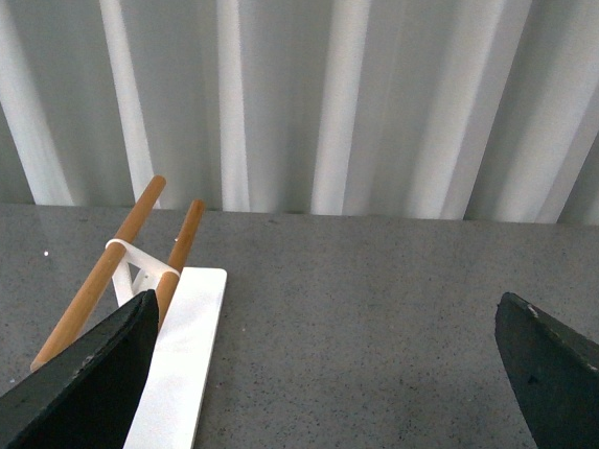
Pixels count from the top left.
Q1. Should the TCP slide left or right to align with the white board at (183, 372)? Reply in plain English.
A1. Horizontally, the white board at (183, 372) is offset from the gripper to the left.

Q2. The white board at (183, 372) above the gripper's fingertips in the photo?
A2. No.

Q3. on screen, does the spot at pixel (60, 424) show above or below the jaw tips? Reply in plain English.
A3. In the picture, the spot at pixel (60, 424) is below the jaw tips.

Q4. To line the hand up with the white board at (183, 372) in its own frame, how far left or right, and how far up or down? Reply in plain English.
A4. In the tool frame, pointing the fingers straight at the white board at (183, 372) calls for a shift of 10.5 centimeters to the left and 25.0 centimeters down.

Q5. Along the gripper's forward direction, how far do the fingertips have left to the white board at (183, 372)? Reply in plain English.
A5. The white board at (183, 372) lies ahead of the gripper tips, along the gripper axis, by 19.1 centimeters.

